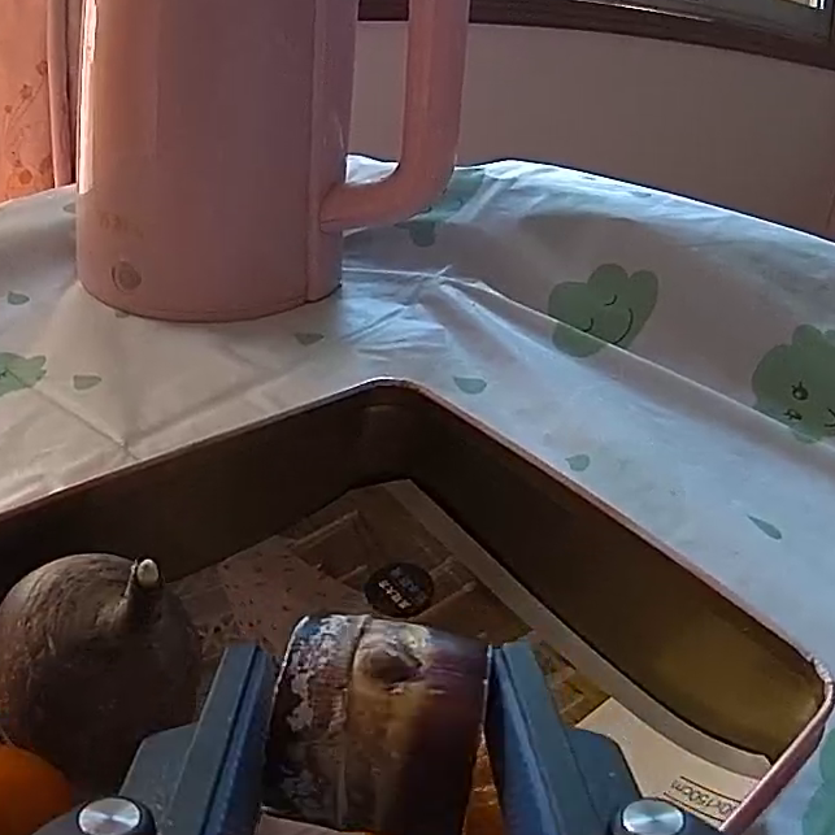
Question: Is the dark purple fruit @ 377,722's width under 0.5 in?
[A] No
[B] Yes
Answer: A

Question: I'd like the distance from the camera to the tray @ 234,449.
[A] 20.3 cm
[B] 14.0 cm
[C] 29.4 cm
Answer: A

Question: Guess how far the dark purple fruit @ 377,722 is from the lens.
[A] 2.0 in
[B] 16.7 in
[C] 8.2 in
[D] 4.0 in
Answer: D

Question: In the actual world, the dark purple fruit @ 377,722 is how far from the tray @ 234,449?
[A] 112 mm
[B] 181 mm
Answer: A

